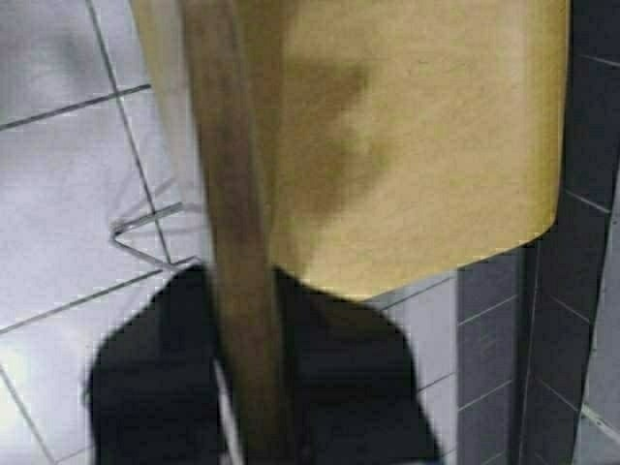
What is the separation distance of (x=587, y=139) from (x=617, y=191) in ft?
0.348

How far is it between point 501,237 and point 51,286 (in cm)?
60.2

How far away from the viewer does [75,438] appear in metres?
0.979

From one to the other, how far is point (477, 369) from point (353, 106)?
990 millimetres

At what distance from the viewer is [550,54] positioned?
0.560 meters

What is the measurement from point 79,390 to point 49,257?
219 mm

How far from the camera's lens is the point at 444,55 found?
539 millimetres

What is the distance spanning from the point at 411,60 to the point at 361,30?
2.11 inches

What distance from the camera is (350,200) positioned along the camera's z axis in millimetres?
575

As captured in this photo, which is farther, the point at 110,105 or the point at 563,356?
the point at 563,356

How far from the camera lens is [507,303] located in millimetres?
1346

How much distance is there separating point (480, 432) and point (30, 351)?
1023 millimetres

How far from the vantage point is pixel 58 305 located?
35.42 inches

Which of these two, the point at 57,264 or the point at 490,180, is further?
the point at 57,264

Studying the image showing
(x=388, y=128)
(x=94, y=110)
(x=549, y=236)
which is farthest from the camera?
(x=549, y=236)

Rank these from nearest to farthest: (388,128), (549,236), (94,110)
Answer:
(388,128) → (94,110) → (549,236)

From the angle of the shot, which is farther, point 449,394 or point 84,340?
point 449,394

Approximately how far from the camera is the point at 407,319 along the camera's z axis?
1212 mm

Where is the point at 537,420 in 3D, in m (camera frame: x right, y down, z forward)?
(0.552, 0.411, 1.554)

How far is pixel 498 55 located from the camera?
1.810ft

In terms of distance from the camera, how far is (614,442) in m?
1.397

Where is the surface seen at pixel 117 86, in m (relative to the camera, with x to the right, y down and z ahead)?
(-0.247, -0.213, 0.827)

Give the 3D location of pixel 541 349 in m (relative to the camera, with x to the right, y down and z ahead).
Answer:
(0.530, 0.224, 1.469)
